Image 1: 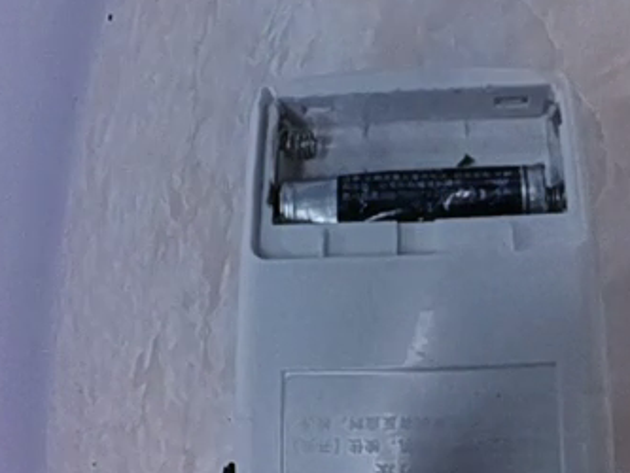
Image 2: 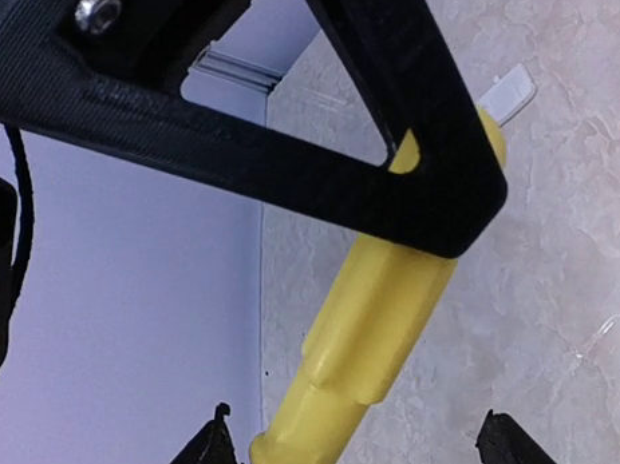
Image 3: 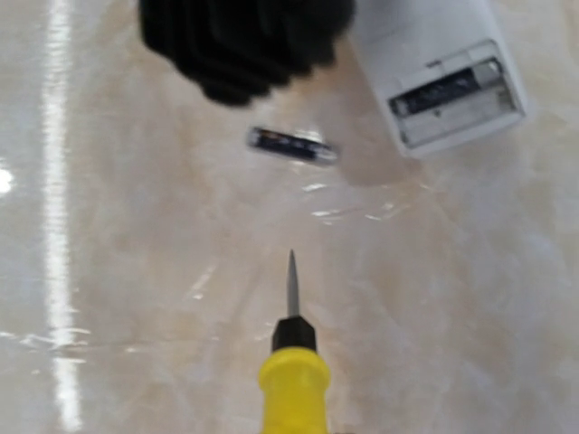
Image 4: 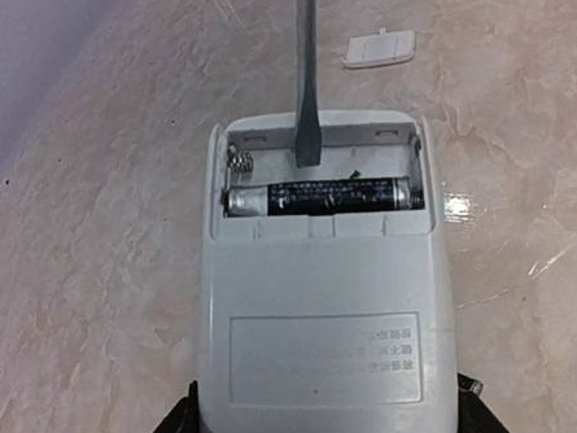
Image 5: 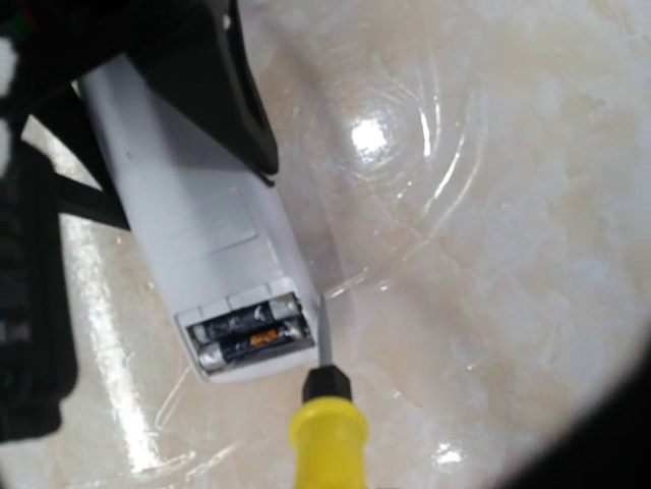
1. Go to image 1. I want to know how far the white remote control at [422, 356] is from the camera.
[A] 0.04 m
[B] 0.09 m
[B]
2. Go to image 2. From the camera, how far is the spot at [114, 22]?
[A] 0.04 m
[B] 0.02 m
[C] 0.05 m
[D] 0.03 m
[C]
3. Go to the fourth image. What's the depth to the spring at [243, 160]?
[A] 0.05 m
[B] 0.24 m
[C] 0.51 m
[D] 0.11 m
[D]
